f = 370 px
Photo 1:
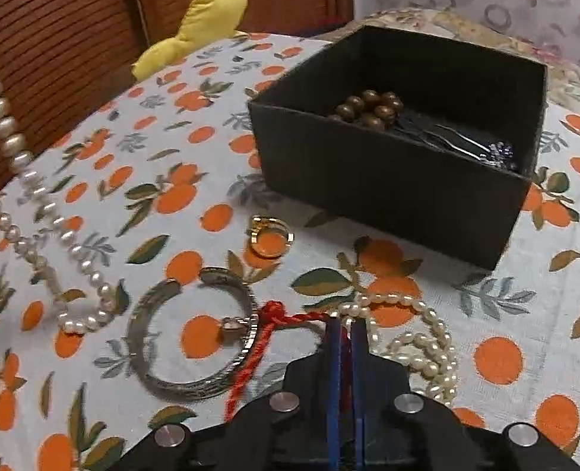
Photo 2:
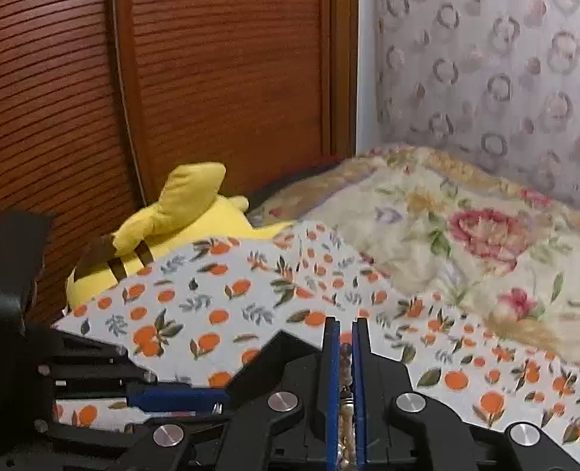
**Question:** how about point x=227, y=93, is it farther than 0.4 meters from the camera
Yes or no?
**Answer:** Yes.

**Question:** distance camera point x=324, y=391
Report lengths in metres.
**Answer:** 0.084 meters.

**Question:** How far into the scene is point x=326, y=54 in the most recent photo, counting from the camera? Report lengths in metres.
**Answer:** 1.146 meters.

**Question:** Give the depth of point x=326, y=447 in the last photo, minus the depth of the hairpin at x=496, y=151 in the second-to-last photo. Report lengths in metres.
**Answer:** -0.106 meters.

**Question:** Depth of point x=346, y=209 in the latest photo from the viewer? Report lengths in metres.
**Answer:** 0.995 meters.

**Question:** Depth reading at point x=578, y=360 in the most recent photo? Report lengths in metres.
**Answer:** 0.514 meters.

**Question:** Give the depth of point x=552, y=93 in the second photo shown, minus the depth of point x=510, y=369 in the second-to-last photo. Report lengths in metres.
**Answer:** 1.249 meters.

